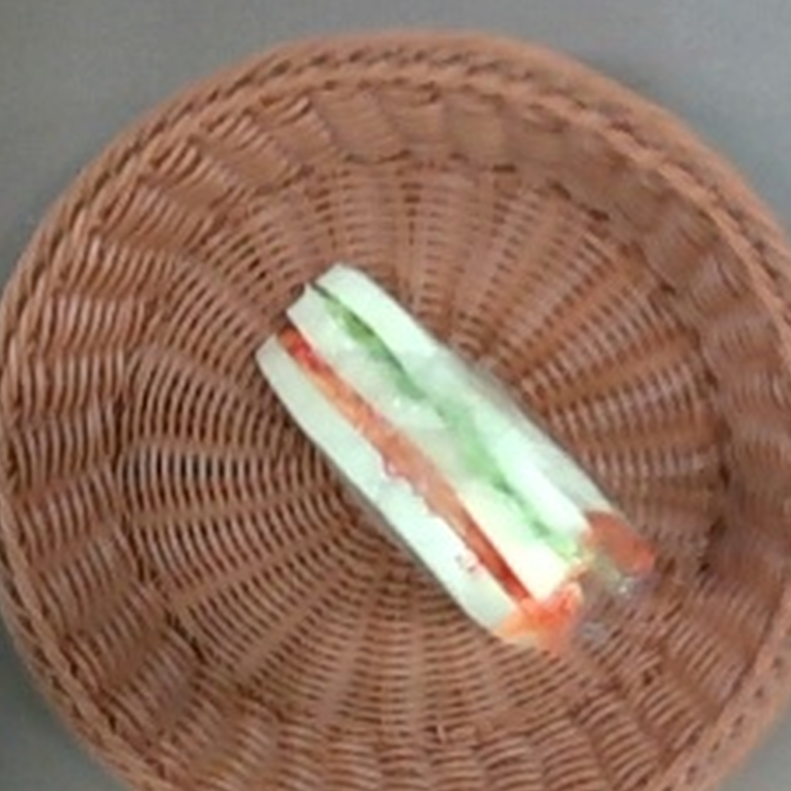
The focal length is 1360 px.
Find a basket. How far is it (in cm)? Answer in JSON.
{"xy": [127, 645], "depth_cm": 50.2}
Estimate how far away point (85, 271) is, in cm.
45.6
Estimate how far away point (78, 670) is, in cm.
48.4
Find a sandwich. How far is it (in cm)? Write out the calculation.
Pixel: (446, 456)
Endpoints: (381, 519), (508, 399)
Size in the image = √((508 − 381)² + (519 − 399)²) = 175 px
True size ≈ 5.3 cm
Distance = focal length × true size ÷ size in the image = 1360 × 5.3 ÷ 175 = 41.2 cm
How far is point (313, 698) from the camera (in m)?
0.521
